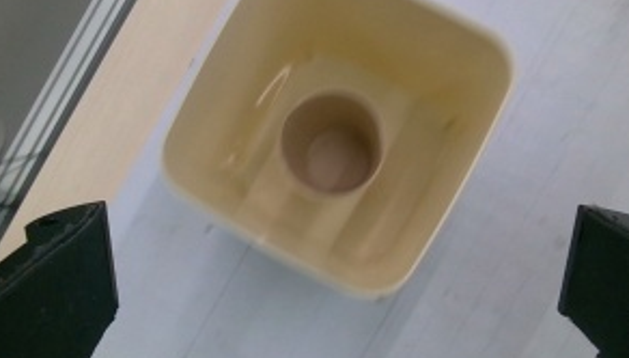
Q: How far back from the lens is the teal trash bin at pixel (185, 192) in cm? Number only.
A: No teal trash bin visible.
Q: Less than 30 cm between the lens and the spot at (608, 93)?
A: Nope.
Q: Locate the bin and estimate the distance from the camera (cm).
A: (341, 121), 37.2 cm
